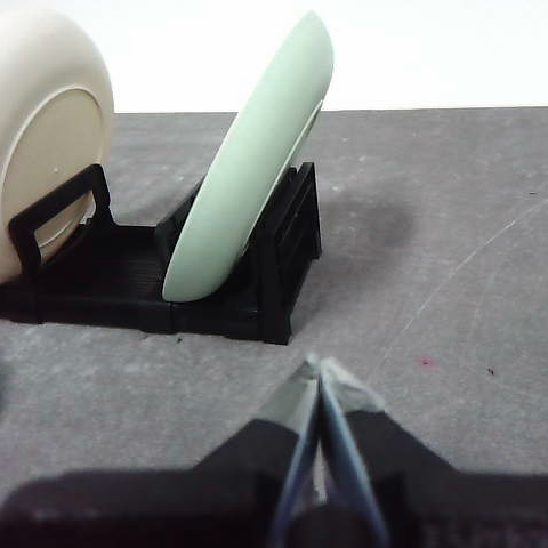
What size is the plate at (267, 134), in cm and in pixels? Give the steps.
Physical size ~ 17.4 cm
Opposite edges: (176, 301), (325, 27)
Size in the image = sqrt((325 - 176)**2 + (301 - 27)**2) = 312 px
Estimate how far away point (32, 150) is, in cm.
32.6
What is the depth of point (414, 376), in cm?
30.0
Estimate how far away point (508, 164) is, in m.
0.552
